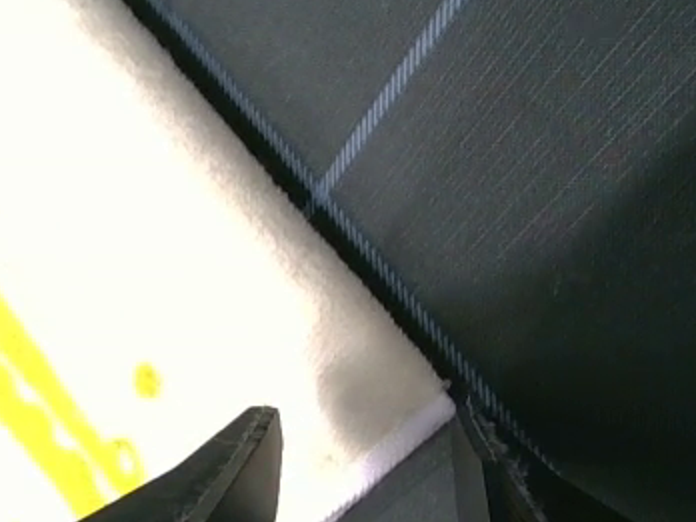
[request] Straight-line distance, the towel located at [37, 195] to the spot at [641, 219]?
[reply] 16.2cm
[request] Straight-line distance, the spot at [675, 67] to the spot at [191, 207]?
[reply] 10.7cm
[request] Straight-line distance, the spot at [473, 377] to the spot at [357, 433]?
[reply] 3.0cm
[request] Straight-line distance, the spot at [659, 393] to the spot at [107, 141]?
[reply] 13.8cm
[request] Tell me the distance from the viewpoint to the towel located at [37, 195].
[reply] 21.8cm
